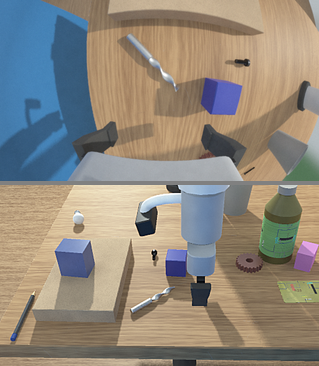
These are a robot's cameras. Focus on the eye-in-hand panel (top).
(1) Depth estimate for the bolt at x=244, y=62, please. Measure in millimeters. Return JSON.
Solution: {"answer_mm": 124}
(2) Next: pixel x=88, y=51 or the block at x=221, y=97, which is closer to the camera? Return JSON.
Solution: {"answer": "block at x=221, y=97"}
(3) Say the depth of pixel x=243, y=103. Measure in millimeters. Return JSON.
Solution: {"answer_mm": 147}
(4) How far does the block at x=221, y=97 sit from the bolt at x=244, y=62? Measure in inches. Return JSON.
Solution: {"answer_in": 2.8}
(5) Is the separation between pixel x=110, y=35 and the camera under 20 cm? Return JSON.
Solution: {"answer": true}
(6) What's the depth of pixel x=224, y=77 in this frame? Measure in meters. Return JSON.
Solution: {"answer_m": 0.138}
